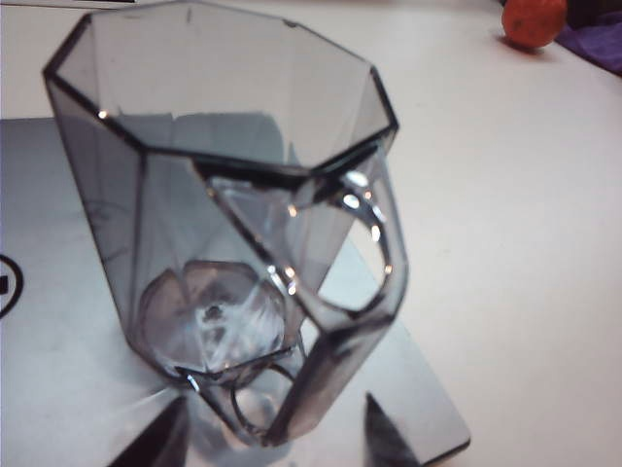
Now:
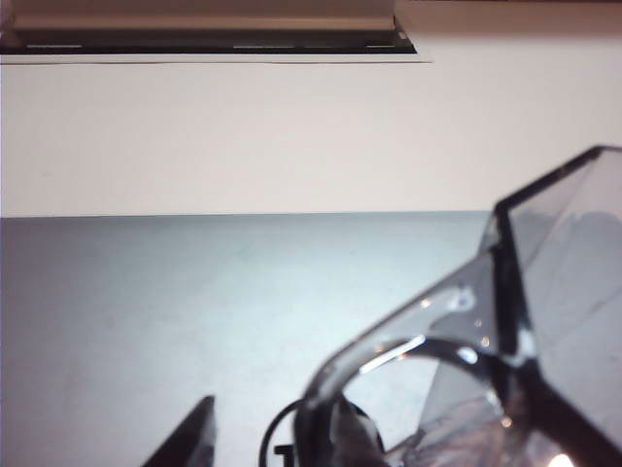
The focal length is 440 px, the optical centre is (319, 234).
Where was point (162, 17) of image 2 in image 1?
out of view
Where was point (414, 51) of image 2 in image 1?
[134, 1]
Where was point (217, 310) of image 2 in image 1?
out of view
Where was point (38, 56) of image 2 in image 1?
out of view
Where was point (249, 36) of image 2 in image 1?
out of view
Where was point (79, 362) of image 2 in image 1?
out of view
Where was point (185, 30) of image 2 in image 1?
out of view
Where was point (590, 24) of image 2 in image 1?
out of view
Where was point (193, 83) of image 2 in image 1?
out of view
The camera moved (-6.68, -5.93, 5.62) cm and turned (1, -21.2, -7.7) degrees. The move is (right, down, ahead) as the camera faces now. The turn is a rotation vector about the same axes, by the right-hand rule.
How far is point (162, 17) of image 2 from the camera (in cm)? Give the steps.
Match in image 1: out of view, so can't triangulate
Estimated depth ≈ 42.5 cm
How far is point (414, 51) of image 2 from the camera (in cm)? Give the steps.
Match in image 1: (134, 1)
Lens distortion: small
Without the rotation = (134, 1) rotated by (-1, 21.2, 7.7) degrees = (336, 15)
Disparity in x = 336 − 414 = -78 px
Pixels from centre = 336 − 319 = 17 px
Depth = (focal length × move right − pixels from centre × move ahead) / disparity = (440 × (-6.68) − 17 × 5.62) / (-78) = (-2939.2 − 95.54) / (-78) = -3034.74 / (-78) = 38.9 cm
